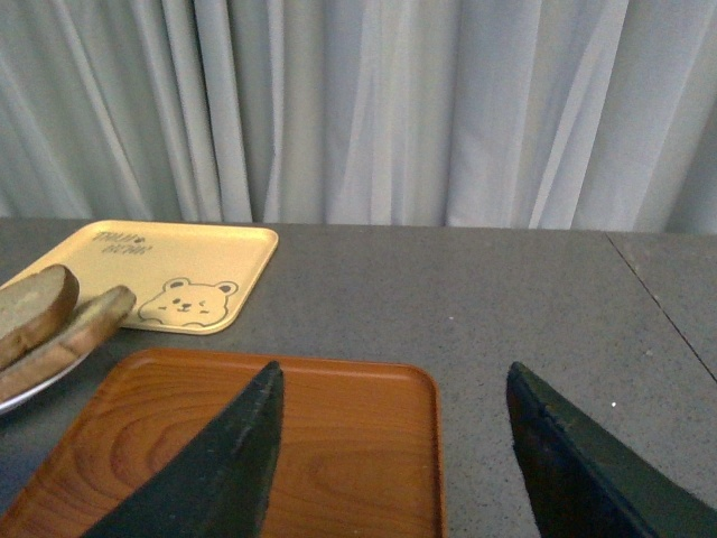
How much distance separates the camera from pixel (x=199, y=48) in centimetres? 56.5
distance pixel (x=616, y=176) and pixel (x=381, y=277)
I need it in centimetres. 34.3
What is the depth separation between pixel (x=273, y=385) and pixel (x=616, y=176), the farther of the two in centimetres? 50.0
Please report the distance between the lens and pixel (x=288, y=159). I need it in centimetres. 64.2
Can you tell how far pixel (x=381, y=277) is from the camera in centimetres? 56.6
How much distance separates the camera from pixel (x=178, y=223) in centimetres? 68.7
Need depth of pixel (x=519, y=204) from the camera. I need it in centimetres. 62.8
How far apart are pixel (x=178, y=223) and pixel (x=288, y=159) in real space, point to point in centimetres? 20.2
